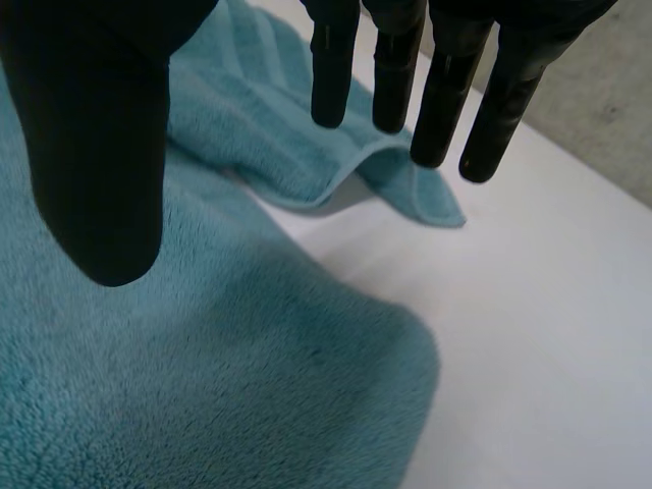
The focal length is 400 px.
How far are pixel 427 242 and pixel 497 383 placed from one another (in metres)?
0.133

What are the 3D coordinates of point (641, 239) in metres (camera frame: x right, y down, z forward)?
(0.405, -0.002, 0.505)

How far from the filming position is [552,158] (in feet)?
1.875

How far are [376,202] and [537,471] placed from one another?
244 mm

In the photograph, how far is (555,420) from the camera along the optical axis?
0.992 feet

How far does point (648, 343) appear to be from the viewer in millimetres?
370

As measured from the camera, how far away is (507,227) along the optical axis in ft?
1.399

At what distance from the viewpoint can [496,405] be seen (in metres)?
0.289

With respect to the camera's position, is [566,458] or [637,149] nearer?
[566,458]

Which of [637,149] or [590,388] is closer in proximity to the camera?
[590,388]

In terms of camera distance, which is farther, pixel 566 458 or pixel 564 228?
pixel 564 228

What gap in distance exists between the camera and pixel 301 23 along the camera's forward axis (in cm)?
61.6

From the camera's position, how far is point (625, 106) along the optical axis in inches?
21.53

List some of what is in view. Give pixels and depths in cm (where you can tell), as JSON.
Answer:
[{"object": "bare table", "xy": [539, 335], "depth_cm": 34.4}, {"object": "plush cloth", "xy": [205, 387]}]

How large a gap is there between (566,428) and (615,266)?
0.232m

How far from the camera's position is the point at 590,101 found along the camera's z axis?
0.570m

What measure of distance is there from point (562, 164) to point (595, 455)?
411mm

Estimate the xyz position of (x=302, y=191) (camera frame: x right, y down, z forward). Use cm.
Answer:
(-1.7, -4.3, 34.2)
